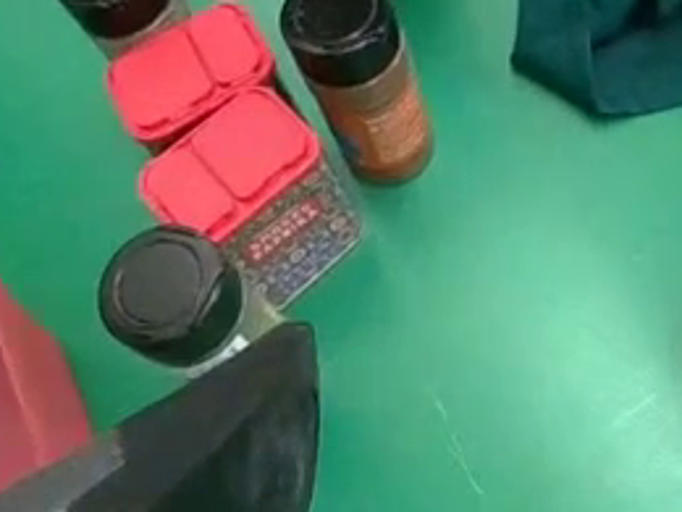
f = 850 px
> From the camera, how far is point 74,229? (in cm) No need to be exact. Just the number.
45
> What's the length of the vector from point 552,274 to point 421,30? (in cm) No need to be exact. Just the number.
16
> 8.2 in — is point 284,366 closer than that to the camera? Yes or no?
yes
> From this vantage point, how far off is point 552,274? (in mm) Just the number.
375
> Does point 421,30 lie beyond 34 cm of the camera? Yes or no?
yes
